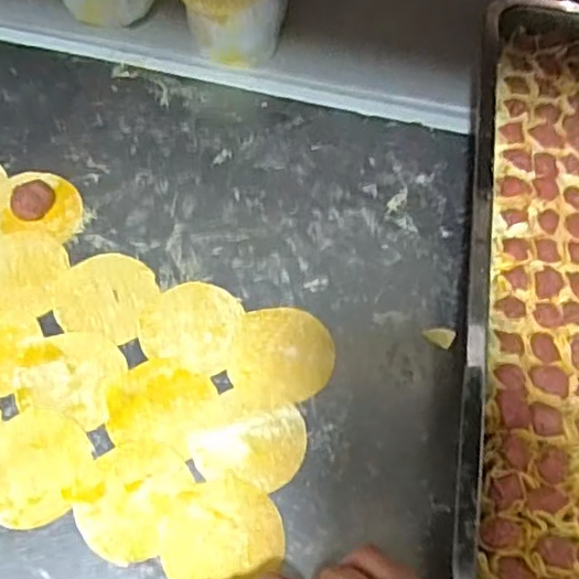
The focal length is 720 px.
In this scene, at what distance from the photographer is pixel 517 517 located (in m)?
0.476

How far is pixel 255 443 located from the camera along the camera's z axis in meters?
0.521

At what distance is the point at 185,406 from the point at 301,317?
4.61 inches

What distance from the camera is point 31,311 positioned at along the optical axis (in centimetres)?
55.9

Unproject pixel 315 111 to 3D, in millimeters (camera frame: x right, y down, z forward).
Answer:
(23, -162, 680)

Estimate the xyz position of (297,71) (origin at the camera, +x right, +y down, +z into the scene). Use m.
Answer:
(0.006, -0.210, 0.721)

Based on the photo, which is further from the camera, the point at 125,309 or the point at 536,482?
the point at 125,309

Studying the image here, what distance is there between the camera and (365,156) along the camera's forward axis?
2.162 ft

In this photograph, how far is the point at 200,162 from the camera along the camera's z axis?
2.113ft

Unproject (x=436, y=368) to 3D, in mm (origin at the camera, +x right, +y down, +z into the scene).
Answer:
(114, 63, 569)

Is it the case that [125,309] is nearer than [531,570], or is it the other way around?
[531,570]

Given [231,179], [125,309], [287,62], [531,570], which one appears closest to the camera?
[531,570]

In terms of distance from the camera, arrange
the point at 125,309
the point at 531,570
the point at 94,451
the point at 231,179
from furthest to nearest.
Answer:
the point at 231,179 > the point at 125,309 > the point at 94,451 > the point at 531,570

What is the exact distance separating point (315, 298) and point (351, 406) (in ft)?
0.312

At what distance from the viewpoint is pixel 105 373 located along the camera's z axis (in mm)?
537

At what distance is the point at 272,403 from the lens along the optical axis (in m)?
0.540

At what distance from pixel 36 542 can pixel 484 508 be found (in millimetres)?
305

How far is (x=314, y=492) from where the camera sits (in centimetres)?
50.7

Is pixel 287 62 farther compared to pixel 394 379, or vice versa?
pixel 287 62

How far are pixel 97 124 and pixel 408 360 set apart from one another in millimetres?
349

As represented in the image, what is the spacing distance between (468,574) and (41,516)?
0.945 feet

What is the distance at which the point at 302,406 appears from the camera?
0.539m

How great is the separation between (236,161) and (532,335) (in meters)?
0.289
